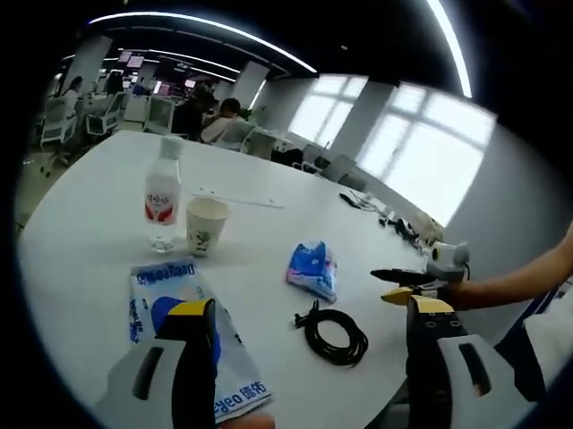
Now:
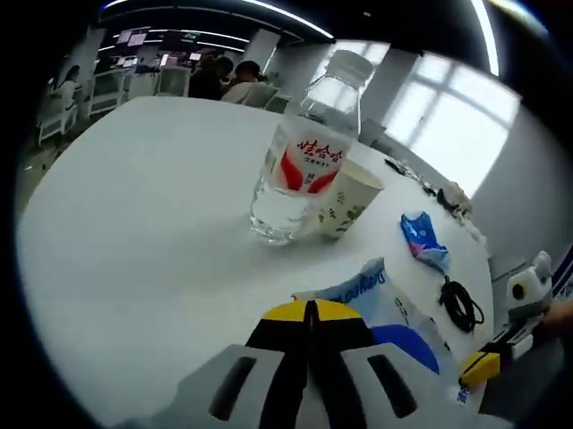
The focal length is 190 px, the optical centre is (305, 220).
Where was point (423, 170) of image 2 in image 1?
[392, 202]
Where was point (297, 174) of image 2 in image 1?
[150, 211]
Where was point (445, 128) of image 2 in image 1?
[418, 158]
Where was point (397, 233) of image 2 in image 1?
[282, 260]
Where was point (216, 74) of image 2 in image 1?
[198, 109]
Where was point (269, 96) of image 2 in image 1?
[246, 132]
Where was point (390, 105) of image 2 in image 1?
[365, 139]
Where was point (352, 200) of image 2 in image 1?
[196, 228]
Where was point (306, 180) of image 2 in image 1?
[155, 214]
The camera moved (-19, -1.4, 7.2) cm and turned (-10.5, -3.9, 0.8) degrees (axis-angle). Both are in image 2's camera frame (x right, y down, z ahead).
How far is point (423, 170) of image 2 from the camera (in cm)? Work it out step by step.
Same point in image 1: (392, 202)
Lens distortion: too large to triangulate
Estimated depth ≈ 208.1 cm
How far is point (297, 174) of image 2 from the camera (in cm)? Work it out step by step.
Same point in image 1: (150, 211)
Lens distortion: too large to triangulate
Estimated depth ≈ 12.8 cm
